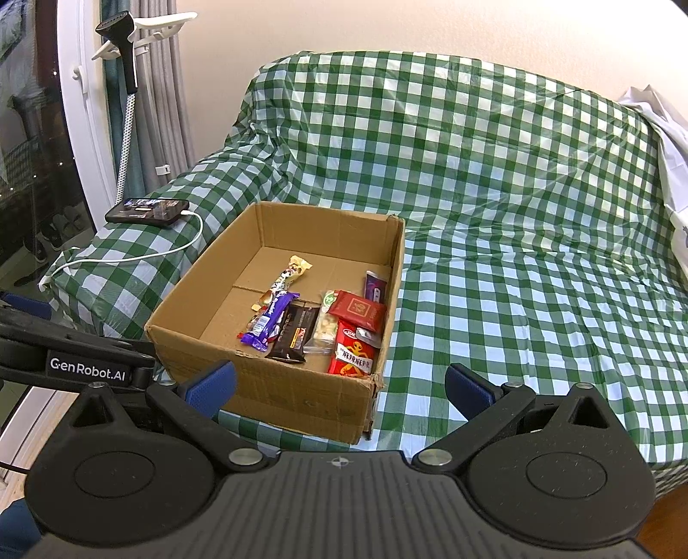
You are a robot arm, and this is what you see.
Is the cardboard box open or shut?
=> The cardboard box is open at the top.
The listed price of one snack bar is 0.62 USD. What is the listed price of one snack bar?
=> 0.62 USD
What's the distance to point x=148, y=415 from the camera position (cm)?
=> approx. 7.6 cm
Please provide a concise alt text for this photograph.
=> A robot gripper faces a cardboard box of packaged snacks resting on a surface draped in green and white checked fabric.
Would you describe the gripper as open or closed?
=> The gripper is open, with a wide gap between its two jaws.
